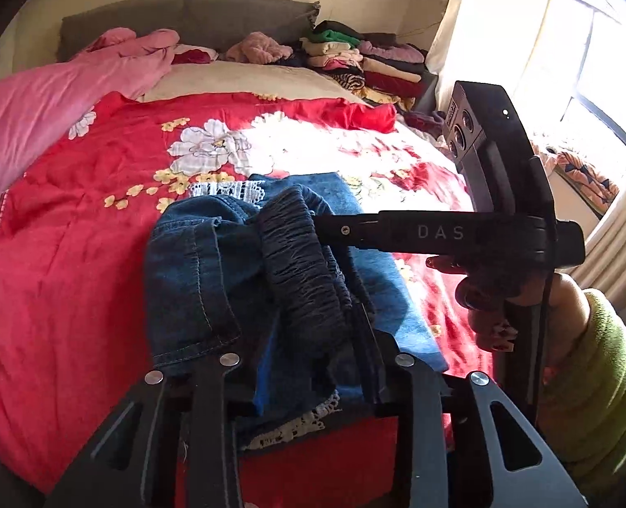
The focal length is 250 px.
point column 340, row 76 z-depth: 54.6 inches.
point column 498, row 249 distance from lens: 3.6 inches.
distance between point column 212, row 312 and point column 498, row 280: 5.5 inches.
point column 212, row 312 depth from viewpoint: 4.5 inches.
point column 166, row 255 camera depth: 5.3 inches.
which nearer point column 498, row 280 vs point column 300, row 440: Point column 498, row 280.
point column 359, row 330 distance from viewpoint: 3.9 inches.
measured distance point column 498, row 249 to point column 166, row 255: 6.9 inches.
